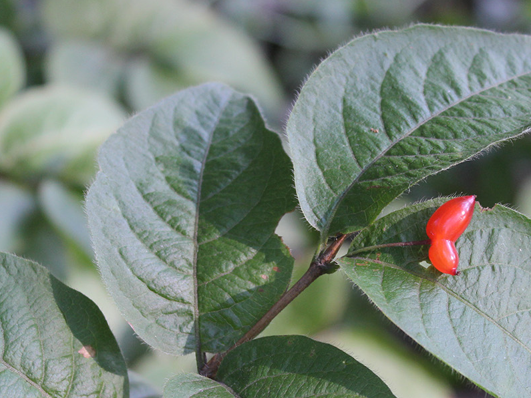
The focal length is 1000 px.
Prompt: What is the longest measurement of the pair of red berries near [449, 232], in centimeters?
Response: 1.3 cm

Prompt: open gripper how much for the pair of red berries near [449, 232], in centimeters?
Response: 0.6 cm

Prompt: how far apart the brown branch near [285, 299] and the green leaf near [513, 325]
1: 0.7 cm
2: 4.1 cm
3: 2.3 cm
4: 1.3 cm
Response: 2

